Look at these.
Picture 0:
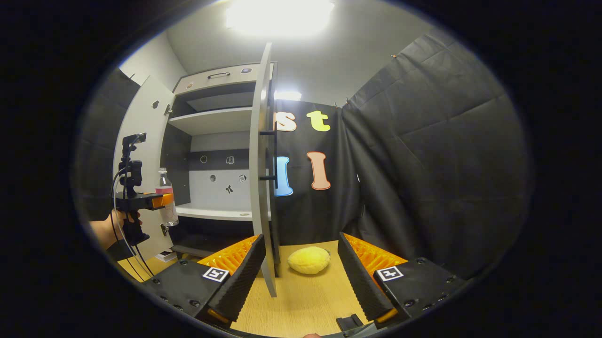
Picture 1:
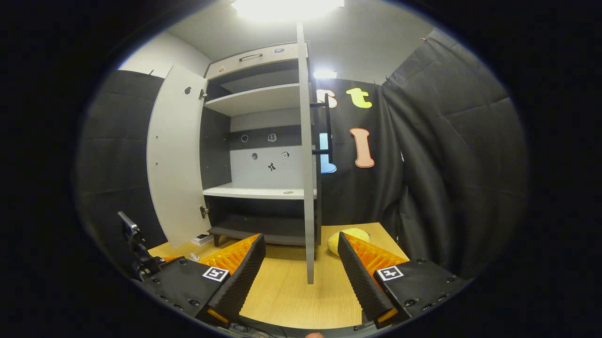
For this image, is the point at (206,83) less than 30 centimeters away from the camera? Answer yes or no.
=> no
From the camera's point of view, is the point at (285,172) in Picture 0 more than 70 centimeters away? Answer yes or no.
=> yes
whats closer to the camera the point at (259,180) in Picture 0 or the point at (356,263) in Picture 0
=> Depth-wise, of the point at (259,180) in Picture 0 and the point at (356,263) in Picture 0, the nearer is the point at (356,263) in Picture 0.
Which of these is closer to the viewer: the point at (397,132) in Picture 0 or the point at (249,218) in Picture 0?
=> Between the point at (397,132) in Picture 0 and the point at (249,218) in Picture 0, the lens is nearest to the point at (249,218) in Picture 0.
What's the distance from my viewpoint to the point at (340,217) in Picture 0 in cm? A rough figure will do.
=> The point at (340,217) in Picture 0 has a depth from the camera of 100 centimeters.
